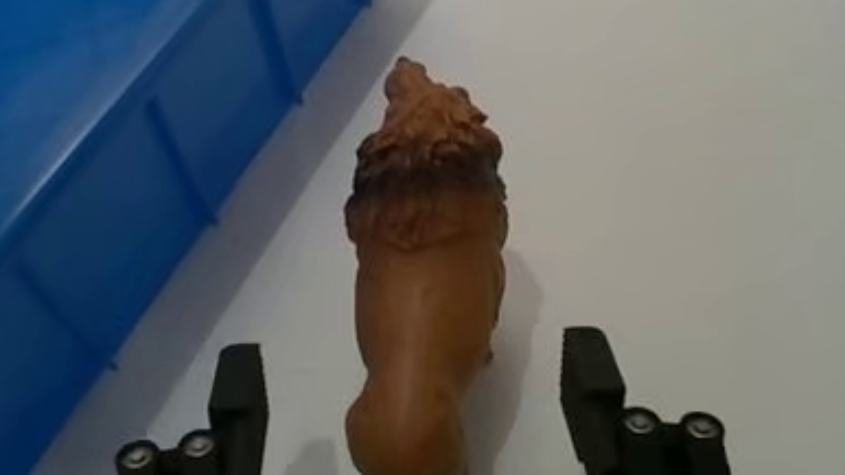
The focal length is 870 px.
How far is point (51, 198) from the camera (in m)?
0.170
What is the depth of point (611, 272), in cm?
22.6
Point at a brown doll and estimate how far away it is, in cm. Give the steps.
Location: (427, 215)
Edges: (355, 302), (500, 302)
Span in pixels = 500 − 355 = 145 px
True span ≈ 2.9 cm
Depth = focal length × true span ÷ span in pixels = 870 × 2.9 ÷ 145 = 17.4 cm
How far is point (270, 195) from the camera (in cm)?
24.9
